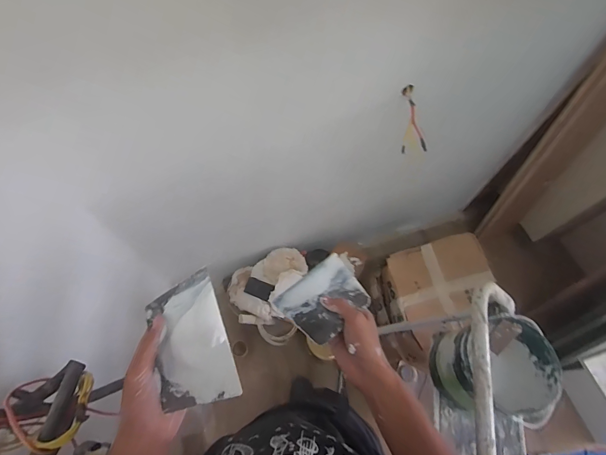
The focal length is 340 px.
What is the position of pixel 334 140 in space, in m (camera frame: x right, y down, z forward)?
(0.103, -0.292, 1.127)

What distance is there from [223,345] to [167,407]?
0.089 metres

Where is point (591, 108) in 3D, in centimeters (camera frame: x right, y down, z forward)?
(89.2, -37.3, 106.4)

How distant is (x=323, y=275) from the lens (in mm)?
550

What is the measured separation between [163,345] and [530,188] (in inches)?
56.70

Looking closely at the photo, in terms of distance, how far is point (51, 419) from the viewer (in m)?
0.394

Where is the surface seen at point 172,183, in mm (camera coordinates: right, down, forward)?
(-306, -106, 784)

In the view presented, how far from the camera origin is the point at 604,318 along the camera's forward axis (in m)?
1.238

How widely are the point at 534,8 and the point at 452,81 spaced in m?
0.292

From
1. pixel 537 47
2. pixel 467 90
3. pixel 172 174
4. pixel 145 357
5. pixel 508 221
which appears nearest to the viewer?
pixel 145 357

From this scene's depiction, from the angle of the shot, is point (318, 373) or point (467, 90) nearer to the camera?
point (467, 90)

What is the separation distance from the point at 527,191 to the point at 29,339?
1.586 metres

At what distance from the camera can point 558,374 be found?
67.1 cm

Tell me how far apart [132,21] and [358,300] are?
546 millimetres

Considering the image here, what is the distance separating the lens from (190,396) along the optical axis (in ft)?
1.233

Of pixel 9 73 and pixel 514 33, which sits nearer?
pixel 9 73

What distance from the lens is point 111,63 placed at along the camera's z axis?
499mm

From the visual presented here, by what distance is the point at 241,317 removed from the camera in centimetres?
130.9

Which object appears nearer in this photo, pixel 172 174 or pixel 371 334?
pixel 371 334

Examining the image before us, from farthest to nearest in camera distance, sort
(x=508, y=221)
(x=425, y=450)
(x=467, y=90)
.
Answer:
(x=508, y=221) → (x=467, y=90) → (x=425, y=450)

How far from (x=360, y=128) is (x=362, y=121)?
0.029m

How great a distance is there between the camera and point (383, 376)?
1.495 feet

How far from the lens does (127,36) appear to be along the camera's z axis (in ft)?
1.632
